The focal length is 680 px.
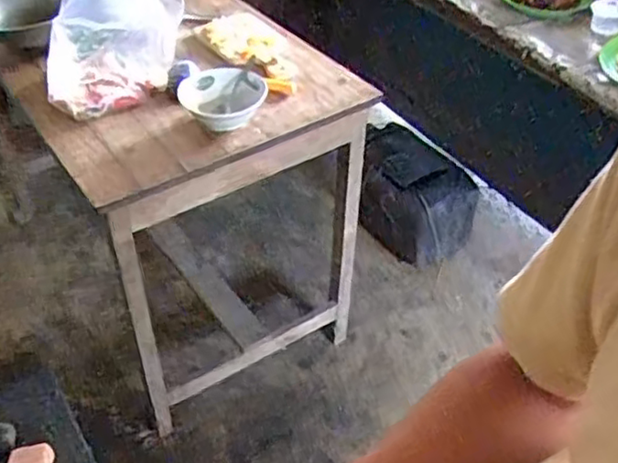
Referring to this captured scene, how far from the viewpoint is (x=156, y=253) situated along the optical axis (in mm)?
1812

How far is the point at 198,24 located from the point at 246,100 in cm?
40.4

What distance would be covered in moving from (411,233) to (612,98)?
2.383 feet

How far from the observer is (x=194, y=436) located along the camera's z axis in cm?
160.8

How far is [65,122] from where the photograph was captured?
49.25 inches

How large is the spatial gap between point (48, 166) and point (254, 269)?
2.608 ft

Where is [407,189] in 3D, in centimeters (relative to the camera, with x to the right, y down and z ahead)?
(27.9, -11.8, 196.0)

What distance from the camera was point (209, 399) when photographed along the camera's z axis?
1.66 m

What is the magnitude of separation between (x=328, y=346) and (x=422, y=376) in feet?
0.83

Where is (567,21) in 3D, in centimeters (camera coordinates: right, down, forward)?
(56.6, -46.2, 155.9)

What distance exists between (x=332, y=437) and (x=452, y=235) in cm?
76.0

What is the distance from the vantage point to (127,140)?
1.21 metres

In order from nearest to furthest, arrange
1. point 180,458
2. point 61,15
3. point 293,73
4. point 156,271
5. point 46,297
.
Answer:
point 61,15, point 293,73, point 180,458, point 156,271, point 46,297

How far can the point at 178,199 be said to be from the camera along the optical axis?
119.4 centimetres

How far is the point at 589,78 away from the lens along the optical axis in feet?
4.71

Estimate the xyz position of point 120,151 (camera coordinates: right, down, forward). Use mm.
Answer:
(-335, -142, 1186)

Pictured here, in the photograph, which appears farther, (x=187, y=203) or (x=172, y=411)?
(x=172, y=411)

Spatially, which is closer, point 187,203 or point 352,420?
point 187,203

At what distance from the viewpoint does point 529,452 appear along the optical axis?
1.520 ft

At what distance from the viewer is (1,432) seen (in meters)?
1.04

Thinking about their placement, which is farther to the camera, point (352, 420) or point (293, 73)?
point (352, 420)

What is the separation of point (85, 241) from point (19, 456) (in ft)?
4.04

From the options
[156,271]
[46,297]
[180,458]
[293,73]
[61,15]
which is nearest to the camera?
[61,15]
